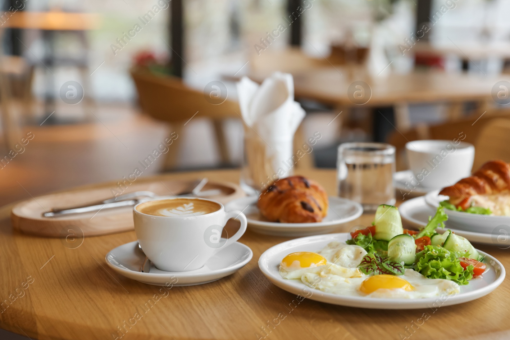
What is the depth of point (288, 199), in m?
1.023
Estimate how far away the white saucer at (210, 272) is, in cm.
81.2
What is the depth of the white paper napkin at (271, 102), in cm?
133.4
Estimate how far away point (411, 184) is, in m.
1.309
